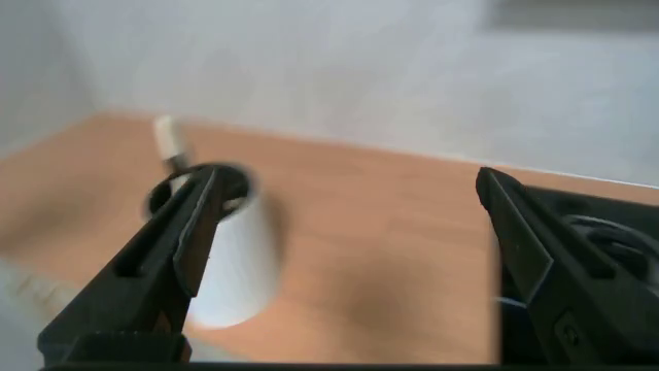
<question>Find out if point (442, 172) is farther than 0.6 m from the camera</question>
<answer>Yes.</answer>
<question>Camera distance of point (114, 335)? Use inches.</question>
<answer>About 2.4 in.</answer>
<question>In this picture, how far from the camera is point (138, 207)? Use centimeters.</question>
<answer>About 73.6 cm.</answer>
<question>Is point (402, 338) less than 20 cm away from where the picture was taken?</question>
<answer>No.</answer>
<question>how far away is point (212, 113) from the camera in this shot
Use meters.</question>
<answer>About 1.058 m.</answer>
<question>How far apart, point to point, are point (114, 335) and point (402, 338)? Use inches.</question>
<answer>About 18.7 in.</answer>
